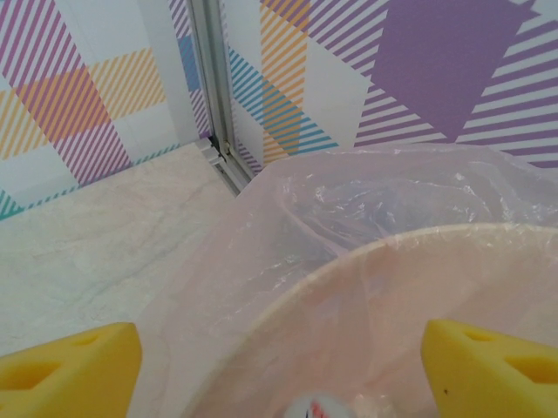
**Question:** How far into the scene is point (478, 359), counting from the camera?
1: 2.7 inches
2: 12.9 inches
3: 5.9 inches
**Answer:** 1

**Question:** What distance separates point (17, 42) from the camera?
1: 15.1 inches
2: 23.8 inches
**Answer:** 1

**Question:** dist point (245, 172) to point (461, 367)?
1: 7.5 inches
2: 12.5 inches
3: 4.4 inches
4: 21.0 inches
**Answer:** 4

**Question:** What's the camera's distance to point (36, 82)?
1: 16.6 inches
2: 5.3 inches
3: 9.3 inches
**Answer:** 1

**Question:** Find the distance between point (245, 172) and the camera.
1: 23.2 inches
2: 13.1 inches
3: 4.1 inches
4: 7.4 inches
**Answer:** 1

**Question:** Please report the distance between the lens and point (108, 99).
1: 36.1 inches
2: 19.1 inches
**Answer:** 2

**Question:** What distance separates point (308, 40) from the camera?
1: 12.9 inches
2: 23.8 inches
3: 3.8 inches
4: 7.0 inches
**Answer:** 1

